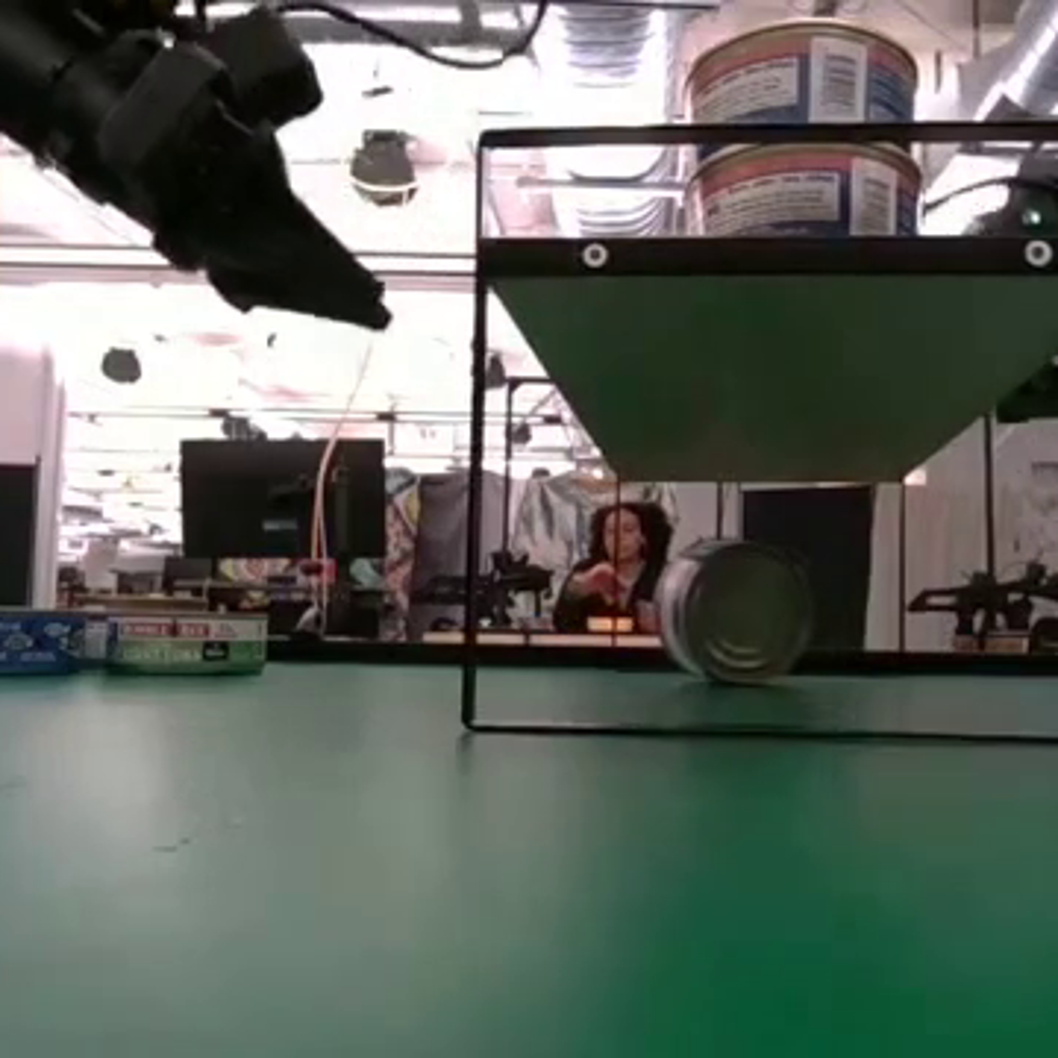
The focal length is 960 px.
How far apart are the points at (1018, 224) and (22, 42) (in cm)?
46.8
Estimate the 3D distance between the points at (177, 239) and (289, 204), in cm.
7.3
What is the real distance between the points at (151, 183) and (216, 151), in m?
0.041
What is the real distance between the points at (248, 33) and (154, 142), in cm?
11.0
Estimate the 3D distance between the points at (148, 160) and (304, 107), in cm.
14.5
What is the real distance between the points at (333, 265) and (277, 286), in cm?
6.1
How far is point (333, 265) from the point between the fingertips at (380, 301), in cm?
3.3
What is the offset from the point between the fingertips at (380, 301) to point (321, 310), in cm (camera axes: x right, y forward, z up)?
-3.2, 1.4, -0.1
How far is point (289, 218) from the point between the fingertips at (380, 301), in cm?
5.3
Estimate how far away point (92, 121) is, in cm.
34.2
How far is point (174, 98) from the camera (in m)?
0.345
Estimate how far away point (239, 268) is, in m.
0.463
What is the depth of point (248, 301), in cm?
47.0
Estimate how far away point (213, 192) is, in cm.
38.2
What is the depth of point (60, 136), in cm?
40.2
